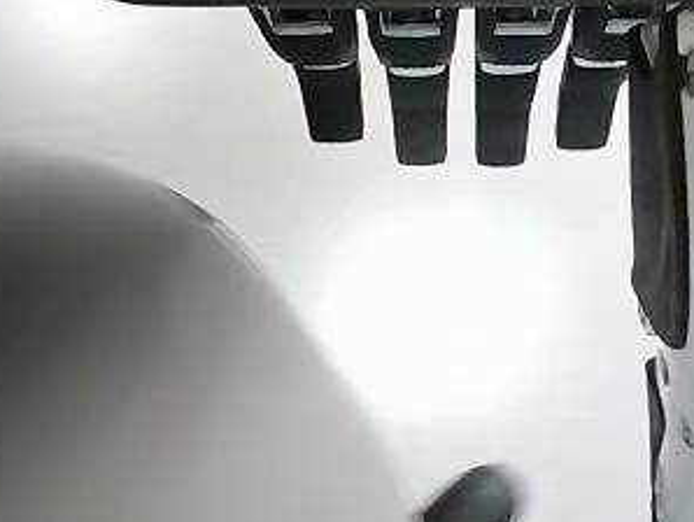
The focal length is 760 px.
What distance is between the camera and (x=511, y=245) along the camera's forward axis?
0.713 meters

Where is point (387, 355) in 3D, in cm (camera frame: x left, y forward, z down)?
(-3.9, 70.7, 8.7)

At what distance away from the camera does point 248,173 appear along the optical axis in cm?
71.0

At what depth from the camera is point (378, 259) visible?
28.06 inches

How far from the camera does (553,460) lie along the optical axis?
0.692m

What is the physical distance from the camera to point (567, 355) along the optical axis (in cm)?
70.0

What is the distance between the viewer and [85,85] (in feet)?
2.388

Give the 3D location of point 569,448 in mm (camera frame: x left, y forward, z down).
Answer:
(-208, 694, 176)

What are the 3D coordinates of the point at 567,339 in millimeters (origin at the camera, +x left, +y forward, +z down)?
(-209, 701, 76)

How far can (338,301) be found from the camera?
2.326 ft

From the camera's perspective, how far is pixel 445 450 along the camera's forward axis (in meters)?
0.700

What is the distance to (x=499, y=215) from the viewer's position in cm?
71.3
